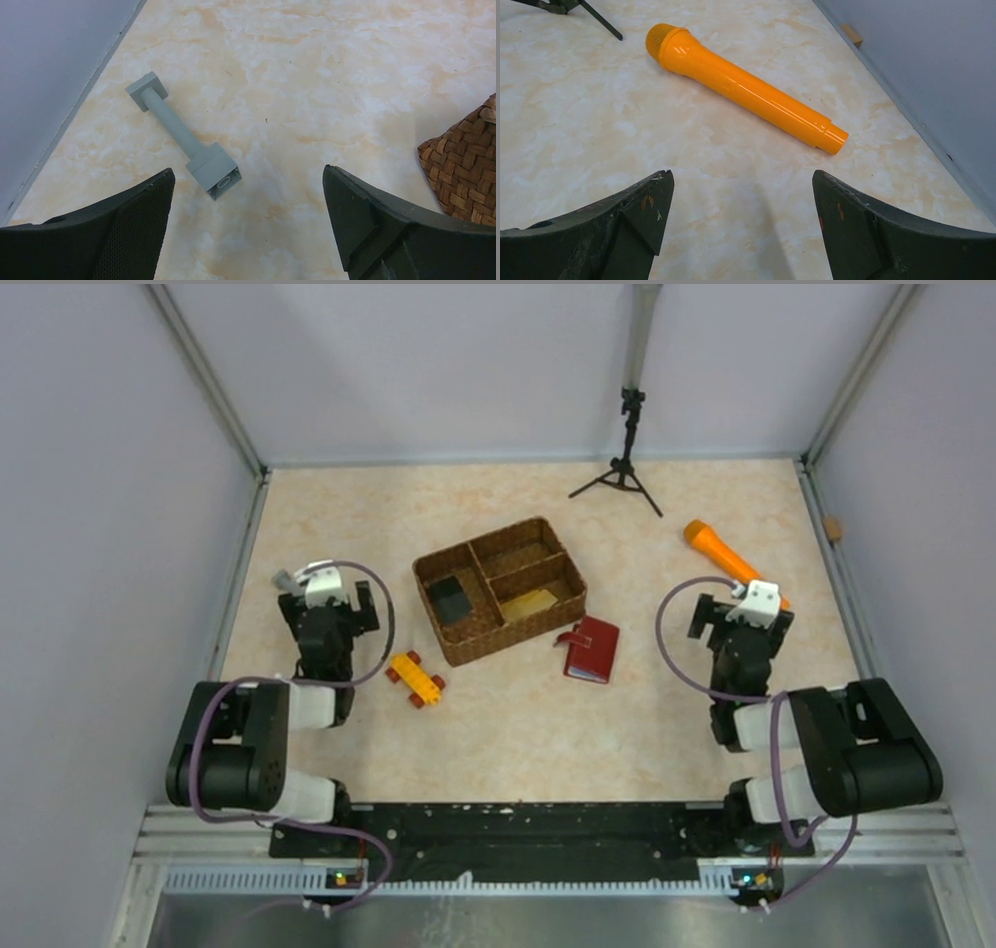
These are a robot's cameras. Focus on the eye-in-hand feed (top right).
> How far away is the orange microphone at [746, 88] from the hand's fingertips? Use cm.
12.4
